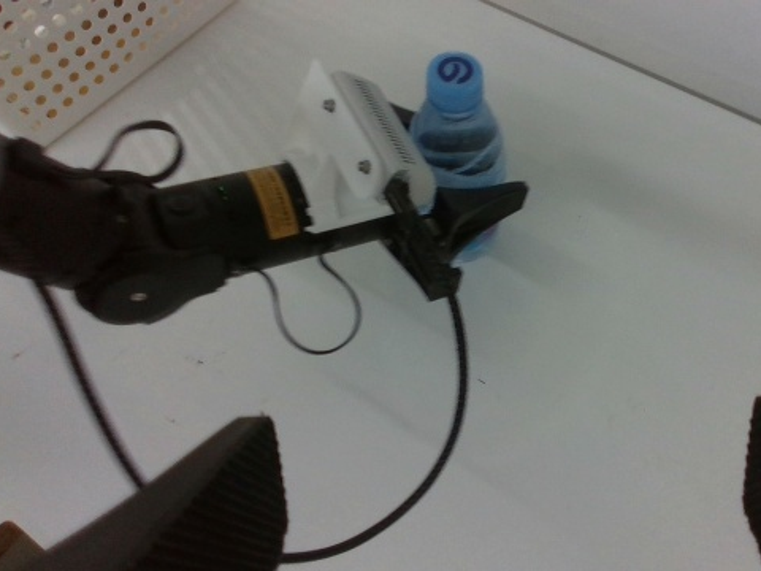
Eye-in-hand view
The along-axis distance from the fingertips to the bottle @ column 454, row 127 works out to 13 in.
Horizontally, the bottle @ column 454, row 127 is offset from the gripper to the left.
